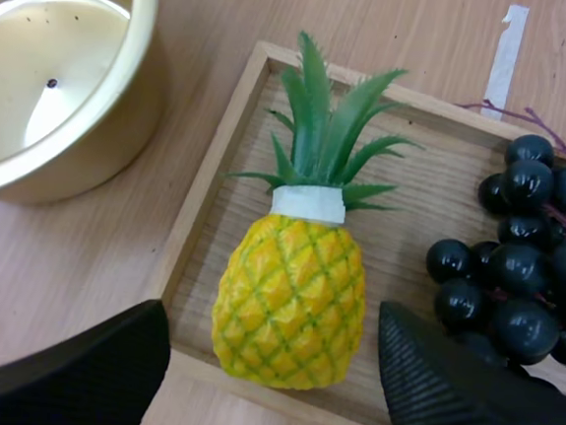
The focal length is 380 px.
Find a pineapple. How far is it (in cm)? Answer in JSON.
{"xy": [288, 308], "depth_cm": 12.7}
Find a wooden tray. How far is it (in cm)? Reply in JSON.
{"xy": [437, 178], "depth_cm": 19.6}
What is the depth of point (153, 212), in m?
0.202
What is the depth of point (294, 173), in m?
0.143
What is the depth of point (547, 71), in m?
0.220
